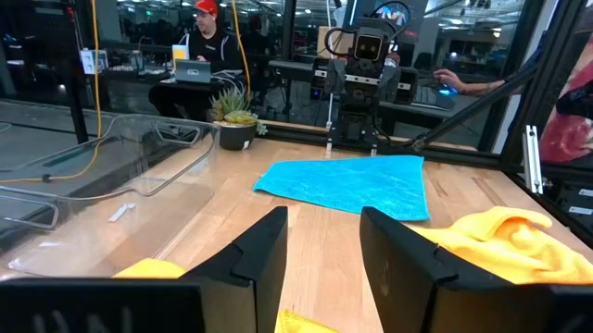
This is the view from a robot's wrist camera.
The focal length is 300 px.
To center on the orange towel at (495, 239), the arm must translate right.
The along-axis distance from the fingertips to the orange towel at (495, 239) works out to 22.1 cm.
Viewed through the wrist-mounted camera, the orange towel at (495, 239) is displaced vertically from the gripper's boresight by 15.1 cm down.
